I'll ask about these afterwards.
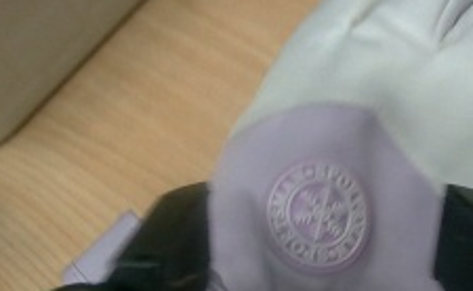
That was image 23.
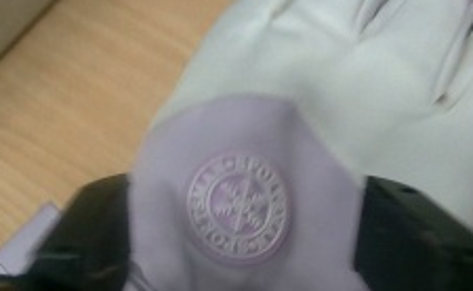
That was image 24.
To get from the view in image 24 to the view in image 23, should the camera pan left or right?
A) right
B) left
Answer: B) left
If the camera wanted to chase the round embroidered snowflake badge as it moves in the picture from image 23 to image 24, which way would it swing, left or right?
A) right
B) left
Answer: B) left
